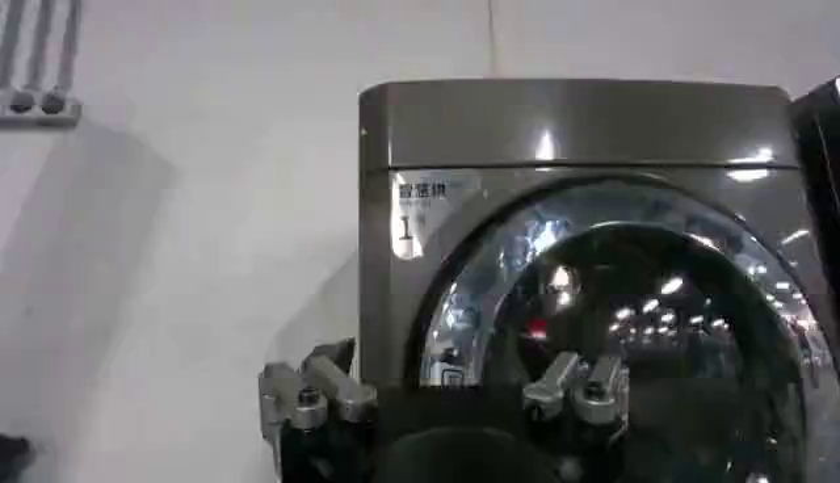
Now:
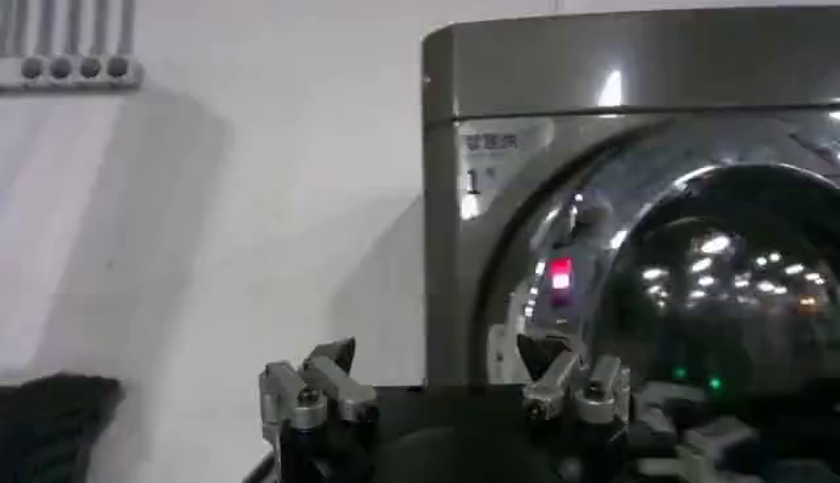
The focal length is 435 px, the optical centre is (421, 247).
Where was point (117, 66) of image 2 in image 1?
[53, 102]
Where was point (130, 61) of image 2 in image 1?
[68, 97]
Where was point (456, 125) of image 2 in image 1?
[390, 174]
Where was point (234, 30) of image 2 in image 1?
[182, 73]
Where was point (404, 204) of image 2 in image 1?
[350, 246]
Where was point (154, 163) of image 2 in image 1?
[87, 202]
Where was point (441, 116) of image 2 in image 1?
[378, 165]
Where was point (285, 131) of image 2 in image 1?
[231, 173]
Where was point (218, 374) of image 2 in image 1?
[147, 427]
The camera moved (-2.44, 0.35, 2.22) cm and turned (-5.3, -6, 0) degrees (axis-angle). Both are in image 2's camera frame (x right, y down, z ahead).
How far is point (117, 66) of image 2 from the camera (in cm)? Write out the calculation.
Match in image 1: (53, 102)
Lens distortion: small
With the camera's turn undone = (53, 102) rotated by (5.3, 6, 0) degrees = (114, 69)
Disparity in x = 114 - 117 = -3 px, too small to triangulate
Depth by eye ≈ 135.5 cm
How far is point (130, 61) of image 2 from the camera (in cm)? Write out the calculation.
Match in image 1: (68, 97)
Lens distortion: small
With the camera's turn undone = (68, 97) rotated by (5.3, 6, 0) degrees = (127, 64)
Disparity in x = 127 - 130 = -3 px, too small to triangulate
Depth by eye ≈ 135.5 cm
